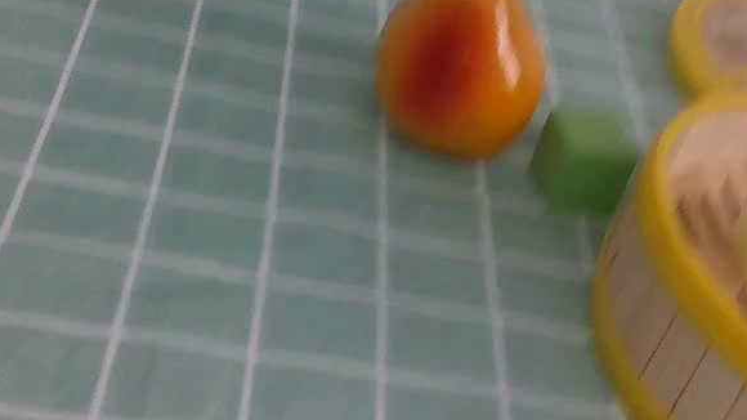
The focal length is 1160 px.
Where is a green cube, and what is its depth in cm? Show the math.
Location: (581, 166)
Edges: (563, 210), (603, 114)
Apparent size = sqrt((603 - 563)^2 + (210 - 114)^2) = 104 px
Physical size: about 5.0 cm
Distance from the camera = focal length * physical size / apparent size = 1160 * 5.0 / 104 = 55.8 cm
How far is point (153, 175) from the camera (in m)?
0.486
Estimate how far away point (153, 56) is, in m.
0.556
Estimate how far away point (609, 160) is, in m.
0.529
